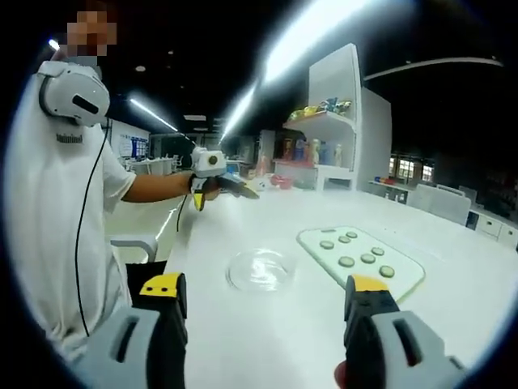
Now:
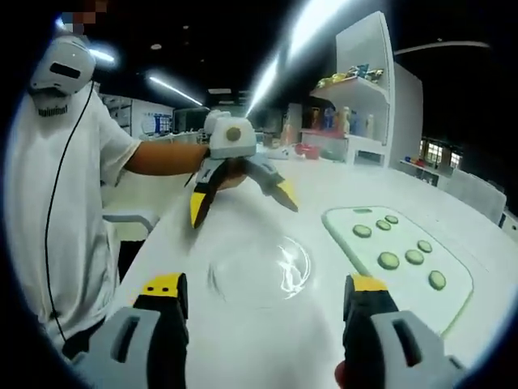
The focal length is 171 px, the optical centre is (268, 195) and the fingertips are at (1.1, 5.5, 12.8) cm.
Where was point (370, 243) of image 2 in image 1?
[332, 252]
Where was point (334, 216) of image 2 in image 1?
[305, 236]
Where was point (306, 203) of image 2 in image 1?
[281, 227]
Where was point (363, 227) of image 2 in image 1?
[328, 242]
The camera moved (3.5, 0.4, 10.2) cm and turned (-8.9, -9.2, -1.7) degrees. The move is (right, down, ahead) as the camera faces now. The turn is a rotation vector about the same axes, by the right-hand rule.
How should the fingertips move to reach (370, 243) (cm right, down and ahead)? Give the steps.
Same point in image 1: (332, 252)
Lens distortion: large, but it mostly cancels out here
With the camera's turn undone = (332, 252) rotated by (8.9, 9.2, 1.7) degrees = (361, 229)
Parallax in y = 229 - 243 = -14 px
Pixels from centre = 229 - 195 = 34 px
Depth = (focal length × move down - pixels from centre × move ahead) / parallax = (171 × 0.4 - 34 × 10.2) / (-14) = (68.4 - 346.8) / (-14) = -278.4 / (-14) = 19.9 cm
Right of the camera ≈ 14.1 cm
Down from the camera ≈ 6.7 cm
From the fingertips = (right, down, depth) - fingertips = (14.1, 6.7, 19.9) - (1.1, 5.5, 12.8) = (13.0, 1.2, 7.1) cm
If I closed now, would that point be between the fingertips? no
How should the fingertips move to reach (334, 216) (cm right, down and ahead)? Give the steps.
Same point in image 1: (305, 236)
Lens distortion: small
With the camera's turn undone = (305, 236) rotated by (8.9, 9.2, 1.7) degrees = (333, 211)
Parallax in y = 211 - 216 = -5 px, too small to triangulate
Estimated depth ≈ 28.2 cm
Right of the camera ≈ 11.6 cm
Down from the camera ≈ 3.8 cm
From the fingertips = (right, down, depth) - fingertips = (11.6, 3.8, 28.2) - (1.1, 5.5, 12.8) = (10.5, -1.7, 15.4) cm
If I closed now, would that point be between the fingertips? no
